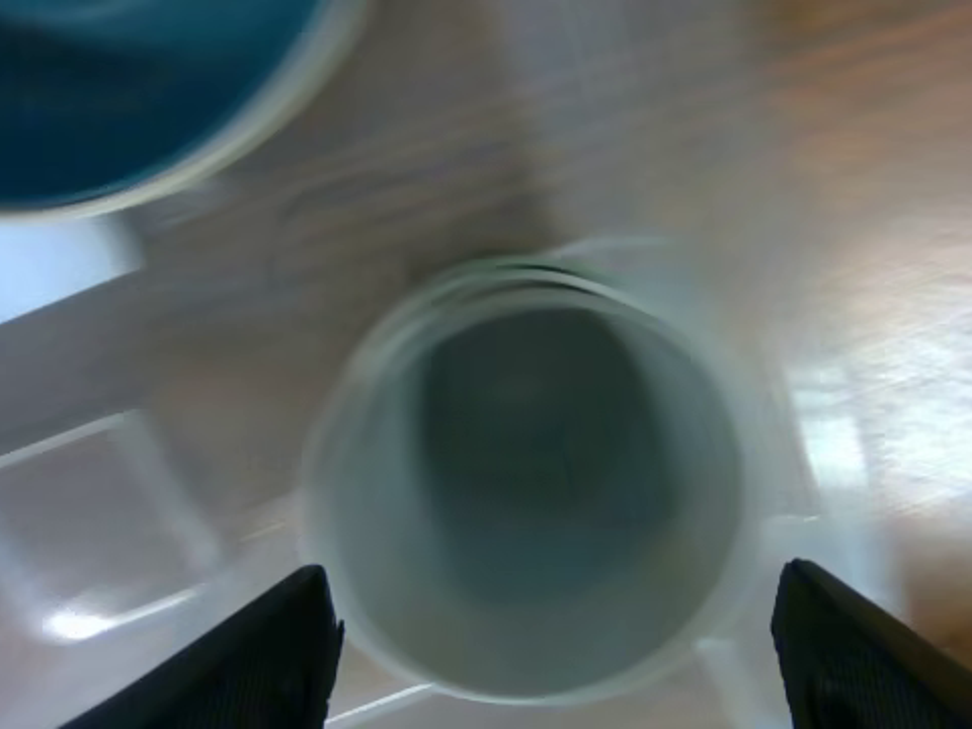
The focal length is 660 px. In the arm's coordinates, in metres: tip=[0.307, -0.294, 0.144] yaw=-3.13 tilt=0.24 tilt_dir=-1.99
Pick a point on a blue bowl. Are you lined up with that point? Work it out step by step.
Blue bowl: pixel (82, 94)
Spot straight below the gripper: (518, 362)
Gap right in the image ≈ -0.127 m
Gap up in the image ≈ 0.086 m
Image right, in the arm's axes = (cos(yaw), sin(yaw)) = (cos(-3.13), sin(-3.13)) = (-1.000, -0.012)
Image up, in the arm's axes = (-sin(yaw), cos(yaw)) = (0.012, -1.000)
Move = gap right × image right + gap up × image up = -0.127 × (-1.000, -0.012) + 0.086 × (0.012, -1.000) = (0.128, -0.084) m
Target = tip + move = (0.307, -0.294) + (0.128, -0.084) = (0.435, -0.378) m
Length of the move = √(0.128² + (-0.084)²) = 0.153 m
Lined up (within 0.02 m)? 0.153 ≥ 0.02, so no
